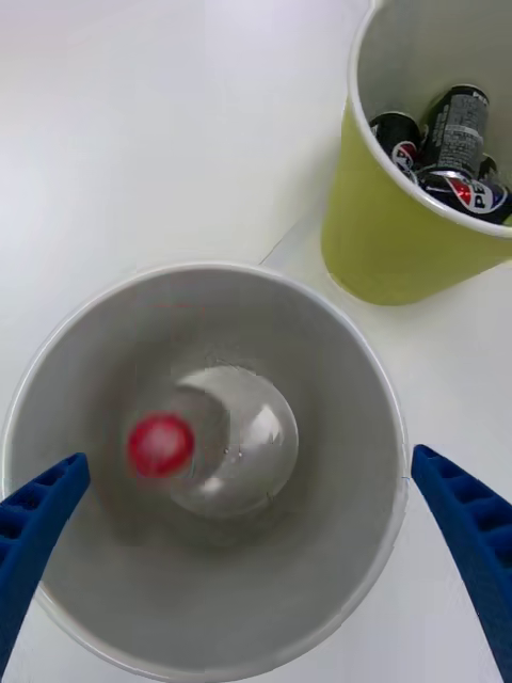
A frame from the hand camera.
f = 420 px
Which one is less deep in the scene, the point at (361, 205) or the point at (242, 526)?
The point at (361, 205)

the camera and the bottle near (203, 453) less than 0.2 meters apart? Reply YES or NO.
NO

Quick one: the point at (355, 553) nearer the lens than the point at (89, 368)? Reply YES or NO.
YES

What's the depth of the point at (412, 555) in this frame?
0.415 meters

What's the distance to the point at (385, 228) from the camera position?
0.295 meters

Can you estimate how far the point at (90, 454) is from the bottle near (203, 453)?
0.123 meters

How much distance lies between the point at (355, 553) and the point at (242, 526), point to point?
0.158 meters

